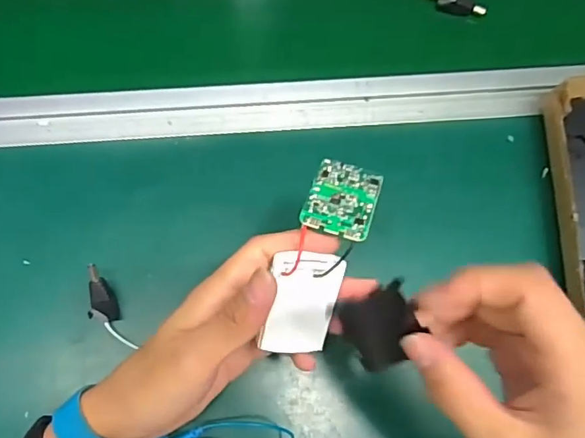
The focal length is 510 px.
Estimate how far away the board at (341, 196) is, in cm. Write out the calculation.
Edge pixels: (353, 165), (330, 235)
Physical size ~ 3.9 cm
Size in the image = sqrt((353 - 330)**2 + (235 - 165)**2) = 74 px
Distance from the camera = focal length * physical size / size in the image = 510 * 3.9 / 74 = 26.9 cm
